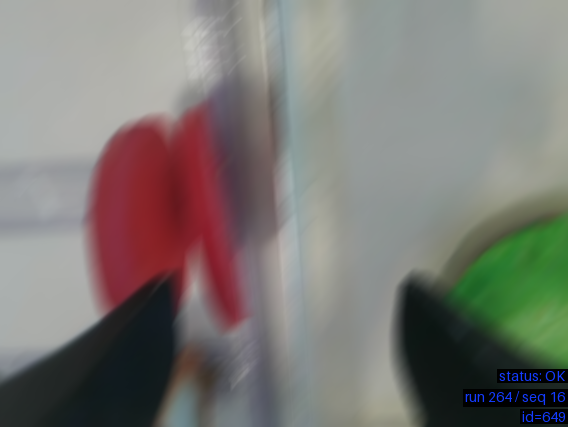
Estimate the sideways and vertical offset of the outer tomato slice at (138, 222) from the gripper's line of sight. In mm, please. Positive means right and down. [-47, -11]
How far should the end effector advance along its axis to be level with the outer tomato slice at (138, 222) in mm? 23
